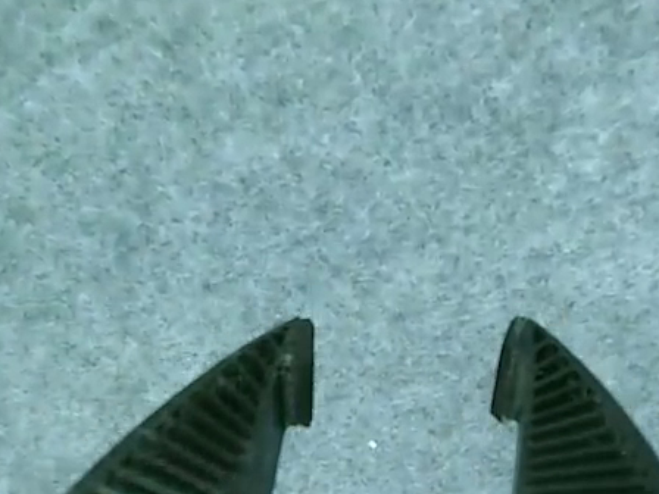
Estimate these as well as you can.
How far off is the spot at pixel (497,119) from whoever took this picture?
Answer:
143 millimeters
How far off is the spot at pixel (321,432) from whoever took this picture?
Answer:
180 millimeters
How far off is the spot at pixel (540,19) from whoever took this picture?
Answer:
134 millimeters
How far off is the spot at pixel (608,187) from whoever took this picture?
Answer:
148 millimeters
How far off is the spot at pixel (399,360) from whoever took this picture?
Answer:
170 millimeters
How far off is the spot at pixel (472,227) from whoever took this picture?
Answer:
154 millimeters
